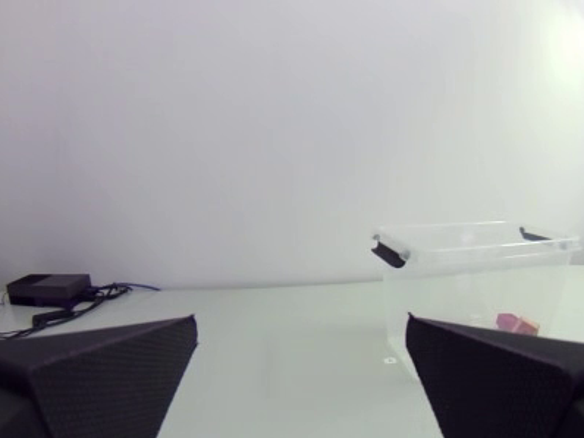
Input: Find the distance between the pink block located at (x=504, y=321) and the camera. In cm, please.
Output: 36.4
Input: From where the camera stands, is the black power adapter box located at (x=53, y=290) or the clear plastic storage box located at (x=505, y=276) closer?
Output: clear plastic storage box
